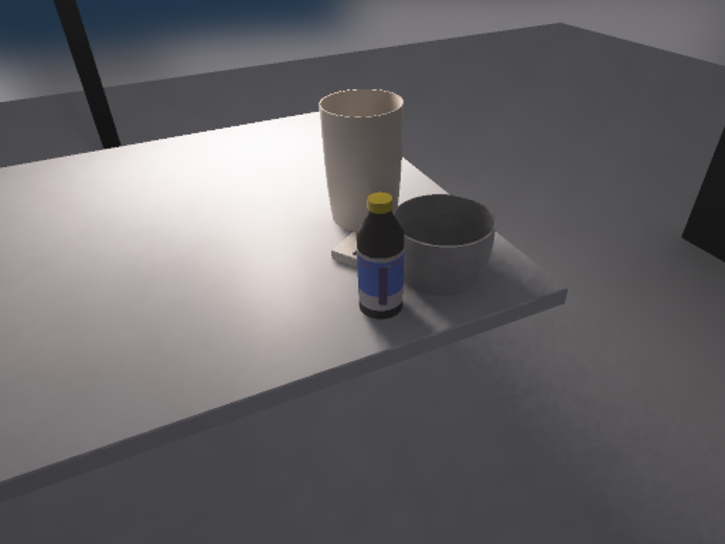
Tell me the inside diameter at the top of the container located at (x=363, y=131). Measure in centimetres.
13
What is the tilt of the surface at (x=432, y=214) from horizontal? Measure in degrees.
87
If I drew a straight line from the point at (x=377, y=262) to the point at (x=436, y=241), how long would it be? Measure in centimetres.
21
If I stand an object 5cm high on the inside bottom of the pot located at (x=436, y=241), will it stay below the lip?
yes
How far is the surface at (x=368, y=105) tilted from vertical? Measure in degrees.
0
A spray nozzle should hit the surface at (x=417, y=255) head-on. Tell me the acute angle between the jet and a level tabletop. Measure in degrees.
2
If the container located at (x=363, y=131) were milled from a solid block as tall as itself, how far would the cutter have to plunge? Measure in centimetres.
20
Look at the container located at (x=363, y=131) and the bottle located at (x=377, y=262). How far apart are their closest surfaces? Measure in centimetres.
15
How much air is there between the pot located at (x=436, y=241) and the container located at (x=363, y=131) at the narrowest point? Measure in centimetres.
7
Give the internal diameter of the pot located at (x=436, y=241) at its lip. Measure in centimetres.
14
